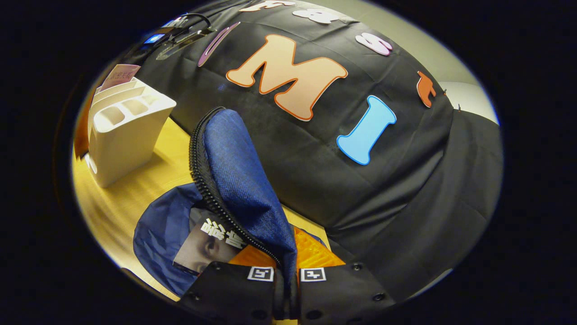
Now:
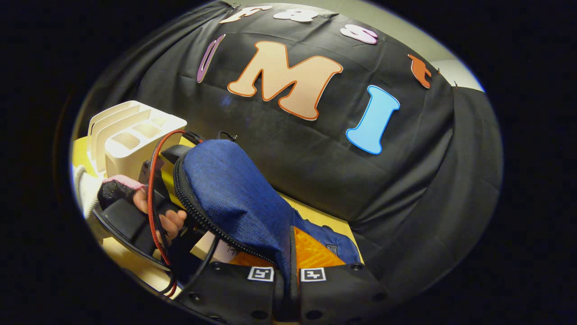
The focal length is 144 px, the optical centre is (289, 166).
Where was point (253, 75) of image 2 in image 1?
[255, 66]
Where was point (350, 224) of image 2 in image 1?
[326, 230]
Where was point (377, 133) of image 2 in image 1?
[368, 144]
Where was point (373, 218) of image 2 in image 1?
[349, 227]
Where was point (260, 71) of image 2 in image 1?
[263, 63]
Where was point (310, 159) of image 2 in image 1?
[295, 160]
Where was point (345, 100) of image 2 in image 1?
[342, 106]
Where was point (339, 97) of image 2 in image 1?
[337, 102]
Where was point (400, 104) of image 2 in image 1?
[397, 118]
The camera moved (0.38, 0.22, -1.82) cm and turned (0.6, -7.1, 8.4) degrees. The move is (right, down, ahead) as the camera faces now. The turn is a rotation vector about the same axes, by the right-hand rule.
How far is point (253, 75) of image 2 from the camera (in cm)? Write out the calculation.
Same point in image 1: (255, 66)
Lens distortion: too large to triangulate
Depth ~ 43.9 cm
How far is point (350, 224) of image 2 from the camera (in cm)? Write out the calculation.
Same point in image 1: (326, 230)
Lens distortion: too large to triangulate
Depth ~ 58.7 cm
